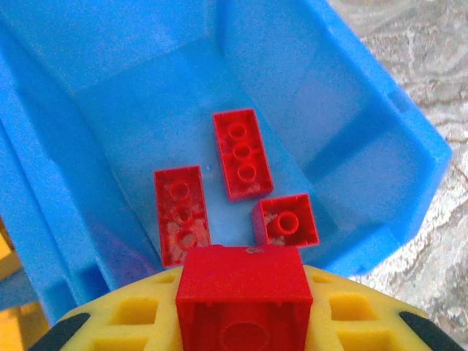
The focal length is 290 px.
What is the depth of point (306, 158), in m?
0.21
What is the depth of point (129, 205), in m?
0.21
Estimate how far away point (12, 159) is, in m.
0.10
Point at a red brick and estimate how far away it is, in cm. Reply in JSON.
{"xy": [243, 289], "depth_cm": 6.9}
